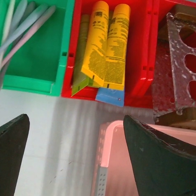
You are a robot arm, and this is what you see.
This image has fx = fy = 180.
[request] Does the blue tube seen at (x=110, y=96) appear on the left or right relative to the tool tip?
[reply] right
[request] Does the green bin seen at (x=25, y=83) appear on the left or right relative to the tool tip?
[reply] left
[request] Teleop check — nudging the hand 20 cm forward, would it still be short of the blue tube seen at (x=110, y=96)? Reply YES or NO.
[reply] NO
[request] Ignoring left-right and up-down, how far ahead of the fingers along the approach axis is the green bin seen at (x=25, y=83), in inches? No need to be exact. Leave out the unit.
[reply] 4
